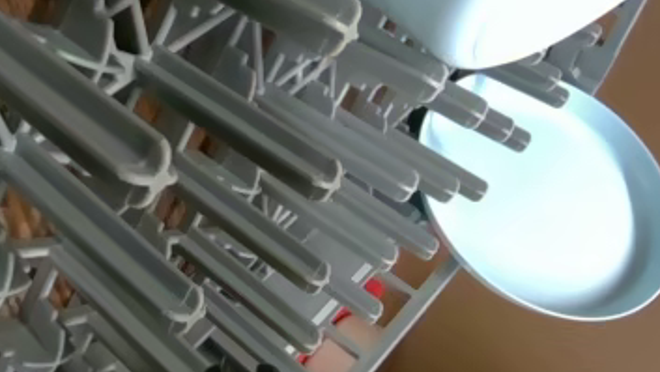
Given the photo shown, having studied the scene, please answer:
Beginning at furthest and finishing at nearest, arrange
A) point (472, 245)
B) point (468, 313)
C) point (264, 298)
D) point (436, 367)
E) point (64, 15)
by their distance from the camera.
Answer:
point (436, 367) > point (468, 313) > point (472, 245) > point (264, 298) > point (64, 15)

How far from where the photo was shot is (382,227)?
0.342 metres

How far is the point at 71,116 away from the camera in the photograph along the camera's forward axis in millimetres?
104

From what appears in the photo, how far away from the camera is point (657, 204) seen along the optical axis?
0.446 meters

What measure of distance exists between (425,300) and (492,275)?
0.044 m

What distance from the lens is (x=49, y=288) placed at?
215 millimetres

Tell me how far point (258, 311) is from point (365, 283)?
14.4cm

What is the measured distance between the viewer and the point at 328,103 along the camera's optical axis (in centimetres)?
29.7

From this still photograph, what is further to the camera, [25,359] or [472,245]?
[472,245]

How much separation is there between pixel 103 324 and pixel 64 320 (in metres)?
0.017

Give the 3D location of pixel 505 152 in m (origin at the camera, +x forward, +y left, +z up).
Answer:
(0.455, -0.124, 0.024)

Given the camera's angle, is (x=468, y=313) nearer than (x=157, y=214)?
No

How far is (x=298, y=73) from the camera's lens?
0.906 feet

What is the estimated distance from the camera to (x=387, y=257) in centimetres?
27.0

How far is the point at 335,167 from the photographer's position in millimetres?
164

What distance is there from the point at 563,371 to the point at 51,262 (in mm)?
853

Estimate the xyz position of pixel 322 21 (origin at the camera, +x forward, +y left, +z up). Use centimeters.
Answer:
(12.3, 0.2, 3.3)

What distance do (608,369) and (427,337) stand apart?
312 millimetres

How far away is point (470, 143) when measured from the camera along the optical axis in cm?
44.9

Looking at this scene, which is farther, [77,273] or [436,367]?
[436,367]

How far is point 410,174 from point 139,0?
0.381ft

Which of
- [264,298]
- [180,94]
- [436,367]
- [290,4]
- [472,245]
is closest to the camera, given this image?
[290,4]

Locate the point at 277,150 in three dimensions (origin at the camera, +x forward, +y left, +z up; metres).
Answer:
(0.168, 0.015, 0.010)
